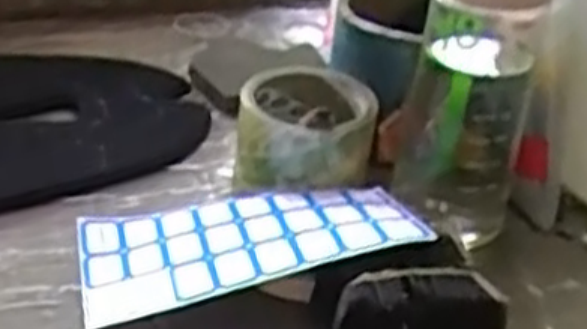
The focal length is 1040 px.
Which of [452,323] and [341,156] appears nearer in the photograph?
[452,323]

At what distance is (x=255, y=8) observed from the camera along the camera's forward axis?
950mm

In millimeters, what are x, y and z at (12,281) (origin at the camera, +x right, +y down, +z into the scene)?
(-165, 69, 597)

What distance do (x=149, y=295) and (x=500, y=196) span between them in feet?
0.766

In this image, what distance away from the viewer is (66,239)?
0.636m

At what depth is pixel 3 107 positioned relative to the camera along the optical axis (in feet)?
2.458

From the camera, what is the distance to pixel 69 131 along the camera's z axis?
0.740 metres

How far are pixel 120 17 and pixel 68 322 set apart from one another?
1.329 ft

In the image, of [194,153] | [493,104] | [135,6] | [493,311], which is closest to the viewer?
[493,311]

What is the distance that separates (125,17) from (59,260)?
1.148 ft

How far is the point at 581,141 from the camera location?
2.319 ft

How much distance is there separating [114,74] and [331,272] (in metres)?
0.303

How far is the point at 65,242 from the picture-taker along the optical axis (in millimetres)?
632

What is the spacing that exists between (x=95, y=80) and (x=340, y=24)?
0.638 feet

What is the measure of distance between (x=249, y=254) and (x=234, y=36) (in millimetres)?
363

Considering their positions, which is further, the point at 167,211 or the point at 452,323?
the point at 167,211

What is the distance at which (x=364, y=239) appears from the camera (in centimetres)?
59.5

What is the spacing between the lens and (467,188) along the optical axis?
64.3 centimetres

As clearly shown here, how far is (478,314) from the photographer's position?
539 millimetres

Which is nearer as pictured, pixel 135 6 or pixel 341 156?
pixel 341 156

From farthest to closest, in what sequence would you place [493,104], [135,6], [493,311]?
[135,6]
[493,104]
[493,311]

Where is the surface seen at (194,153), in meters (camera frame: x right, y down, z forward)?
(-0.070, -0.007, 0.728)

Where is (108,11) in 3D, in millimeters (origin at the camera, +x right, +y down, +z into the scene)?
(-164, -136, 909)
